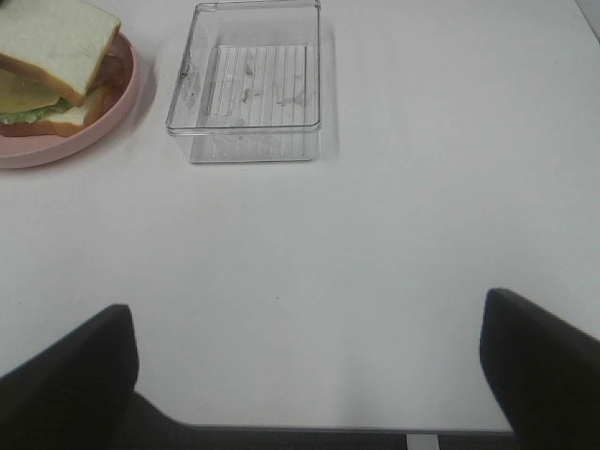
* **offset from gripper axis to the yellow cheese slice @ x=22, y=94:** Left: 25.6 cm, up: 1.2 cm.
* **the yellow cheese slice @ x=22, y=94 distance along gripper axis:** 36.3 cm.
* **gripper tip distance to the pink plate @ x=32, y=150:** 38.5 cm.
